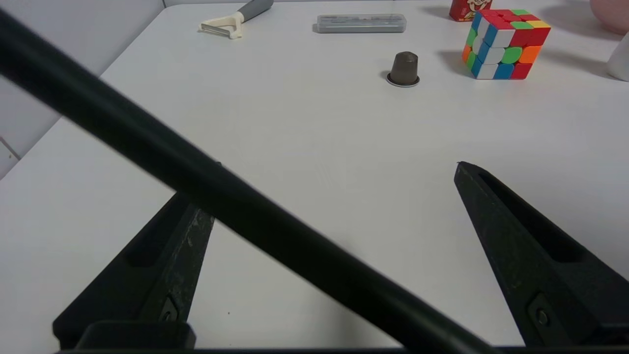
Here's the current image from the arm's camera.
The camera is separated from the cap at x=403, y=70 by 33.5 cm.
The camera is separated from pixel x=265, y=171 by 25.2 cm.
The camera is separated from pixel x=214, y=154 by 26.7 cm.
